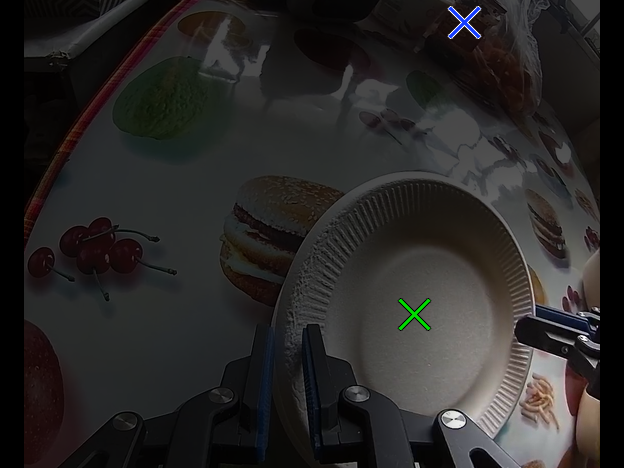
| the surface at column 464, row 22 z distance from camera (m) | 0.299 |
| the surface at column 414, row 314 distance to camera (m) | 0.154 |
